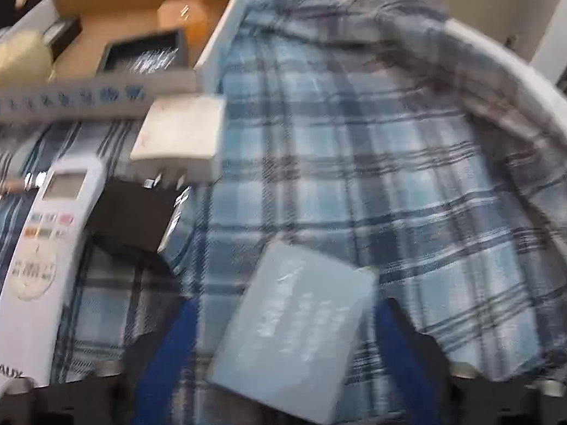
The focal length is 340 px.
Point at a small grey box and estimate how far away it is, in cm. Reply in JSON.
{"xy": [284, 350], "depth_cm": 11.3}
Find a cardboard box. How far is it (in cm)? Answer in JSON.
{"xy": [118, 10], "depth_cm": 28.6}
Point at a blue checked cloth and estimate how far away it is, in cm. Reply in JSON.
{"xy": [379, 143], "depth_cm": 19.8}
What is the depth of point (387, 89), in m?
0.23
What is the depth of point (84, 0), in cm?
27.0
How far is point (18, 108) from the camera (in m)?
0.18
